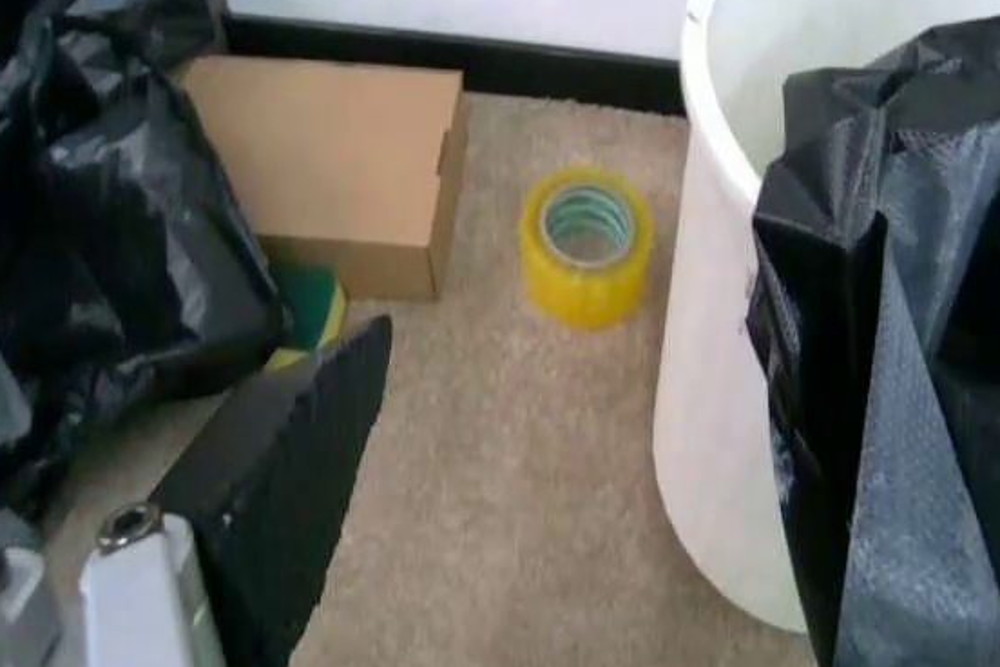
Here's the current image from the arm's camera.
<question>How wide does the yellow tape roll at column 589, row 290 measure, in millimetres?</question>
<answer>116 millimetres.</answer>
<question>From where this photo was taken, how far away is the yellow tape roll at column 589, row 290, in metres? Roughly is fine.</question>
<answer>0.52 metres.</answer>
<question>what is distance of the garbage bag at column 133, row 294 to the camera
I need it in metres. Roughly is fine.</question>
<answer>0.41 metres.</answer>
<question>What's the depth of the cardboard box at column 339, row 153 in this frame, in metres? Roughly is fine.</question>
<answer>0.54 metres.</answer>
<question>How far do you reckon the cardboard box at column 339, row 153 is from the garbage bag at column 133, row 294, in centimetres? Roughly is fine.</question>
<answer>19 centimetres.</answer>
